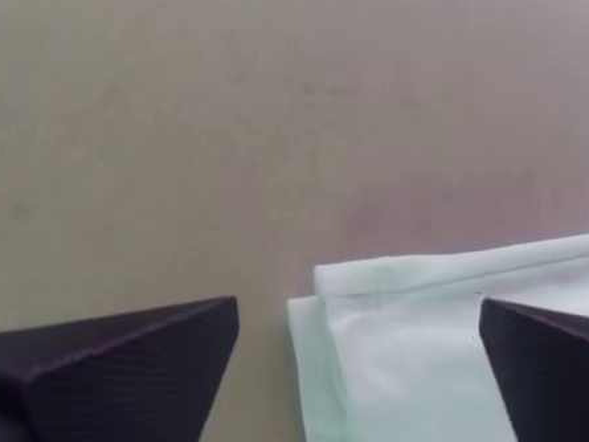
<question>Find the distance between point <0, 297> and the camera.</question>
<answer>Approx. 15.7 centimeters</answer>
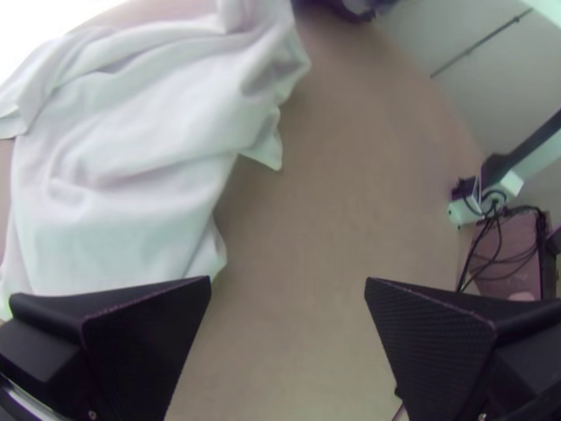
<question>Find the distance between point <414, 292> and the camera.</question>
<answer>Approx. 7.1 centimeters</answer>
